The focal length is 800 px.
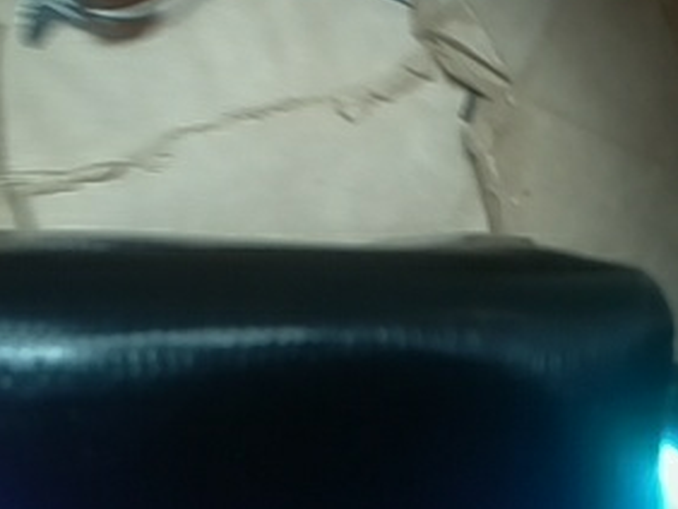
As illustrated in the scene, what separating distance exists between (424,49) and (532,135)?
31 millimetres

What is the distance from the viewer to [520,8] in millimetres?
181

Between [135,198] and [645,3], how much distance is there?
0.411ft

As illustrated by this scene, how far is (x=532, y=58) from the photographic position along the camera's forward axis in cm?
18.3

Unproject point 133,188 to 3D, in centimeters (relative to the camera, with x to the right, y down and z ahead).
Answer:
(-4.7, -1.5, 18.0)

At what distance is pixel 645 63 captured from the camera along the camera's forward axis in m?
0.184

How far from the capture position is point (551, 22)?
182 millimetres

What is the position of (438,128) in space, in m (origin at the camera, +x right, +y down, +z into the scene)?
(0.023, -0.029, 0.183)

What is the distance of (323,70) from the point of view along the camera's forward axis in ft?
0.593

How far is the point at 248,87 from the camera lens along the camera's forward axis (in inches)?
7.08

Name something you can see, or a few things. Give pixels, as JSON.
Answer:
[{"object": "black box", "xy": [272, 469]}]

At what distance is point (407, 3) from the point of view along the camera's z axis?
18.0 cm

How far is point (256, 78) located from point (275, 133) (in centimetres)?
1.4

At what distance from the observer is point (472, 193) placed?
0.185 metres

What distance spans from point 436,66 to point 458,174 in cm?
2.5
